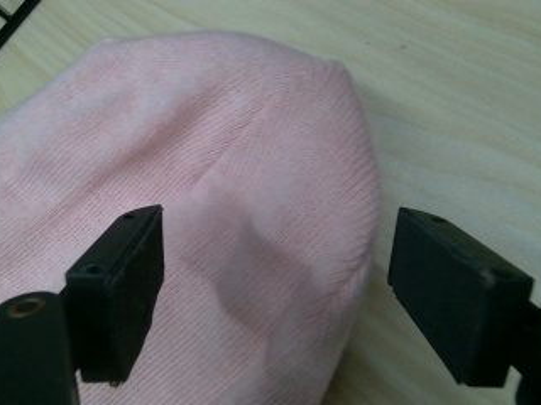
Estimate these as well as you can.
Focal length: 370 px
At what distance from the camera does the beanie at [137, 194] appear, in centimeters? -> 14 cm
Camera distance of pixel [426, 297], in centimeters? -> 8 cm
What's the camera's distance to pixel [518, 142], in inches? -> 6 in
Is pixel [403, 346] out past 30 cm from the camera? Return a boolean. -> false
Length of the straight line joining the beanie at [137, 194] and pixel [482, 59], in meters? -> 0.14 m
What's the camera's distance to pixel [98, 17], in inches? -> 8 in
